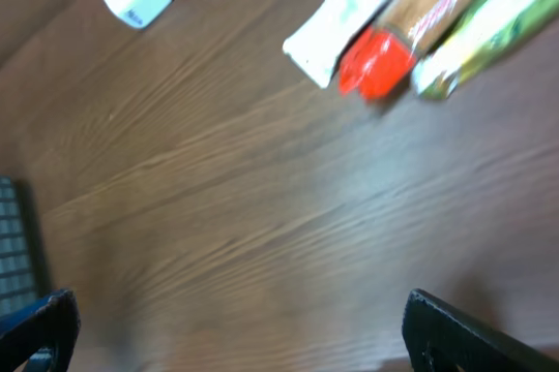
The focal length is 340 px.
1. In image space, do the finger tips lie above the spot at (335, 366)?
Yes.
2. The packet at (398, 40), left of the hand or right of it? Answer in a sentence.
Relative to the gripper, the packet at (398, 40) is on the right.
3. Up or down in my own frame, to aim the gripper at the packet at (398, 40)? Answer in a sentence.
To aim directly at the packet at (398, 40), the end effector must shift, in its own frame, up.
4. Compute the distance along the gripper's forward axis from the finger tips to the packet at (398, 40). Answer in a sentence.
The approach depth from the fingertips to the packet at (398, 40) is about 273mm.
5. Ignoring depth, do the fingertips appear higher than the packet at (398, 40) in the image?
No.
